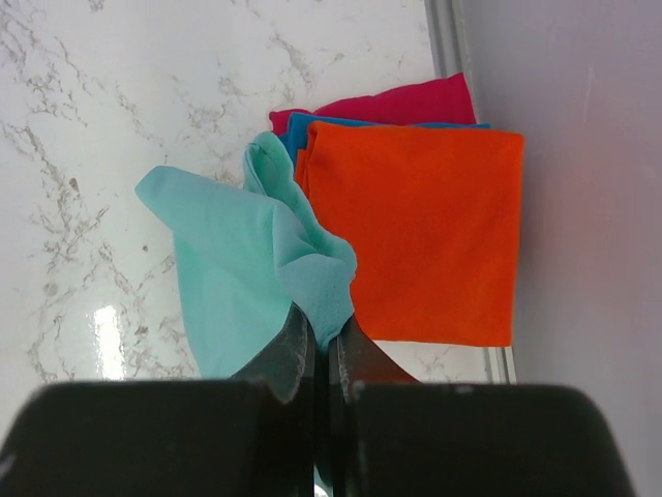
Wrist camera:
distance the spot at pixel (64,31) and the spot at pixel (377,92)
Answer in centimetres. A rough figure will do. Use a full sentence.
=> A string stretched from the spot at pixel (64,31) to the spot at pixel (377,92) would measure 33cm.
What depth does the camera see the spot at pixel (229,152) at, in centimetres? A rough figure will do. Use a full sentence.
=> As far as I can tell, the spot at pixel (229,152) is 43cm from the camera.
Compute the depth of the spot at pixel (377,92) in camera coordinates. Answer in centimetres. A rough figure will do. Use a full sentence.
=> Along the camera's viewing axis, the spot at pixel (377,92) is 46cm out.
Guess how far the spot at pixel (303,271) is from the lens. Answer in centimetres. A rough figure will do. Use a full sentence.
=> Along the camera's viewing axis, the spot at pixel (303,271) is 13cm out.
